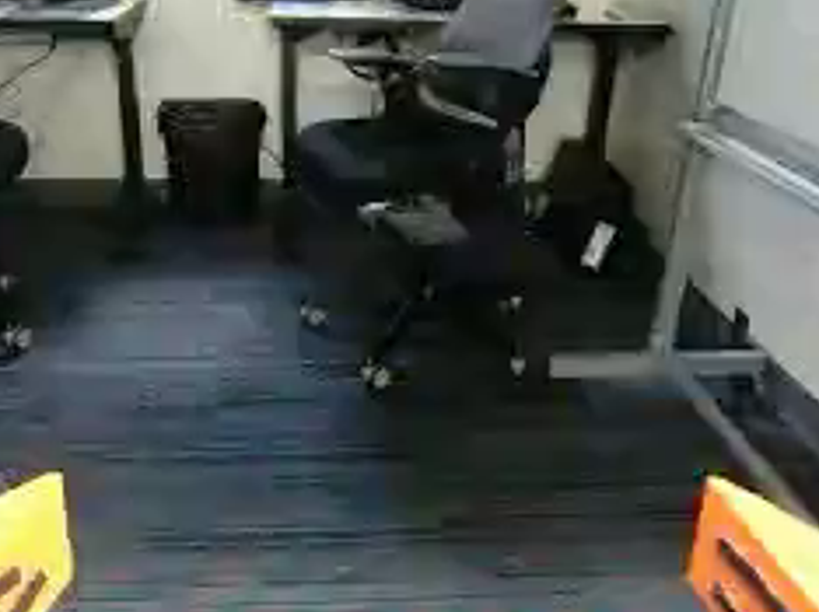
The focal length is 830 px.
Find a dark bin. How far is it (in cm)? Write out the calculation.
Pixel: (208, 134)
Endpoints: (169, 160), (257, 160)
Size in pixels = 257 - 169 = 88 px
Physical size: about 30.3 cm
Distance = focal length * physical size / size in pixels = 830 * 30.3 / 88 = 285.8 cm
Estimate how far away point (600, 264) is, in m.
2.69
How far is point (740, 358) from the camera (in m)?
2.01
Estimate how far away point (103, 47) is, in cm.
296.2
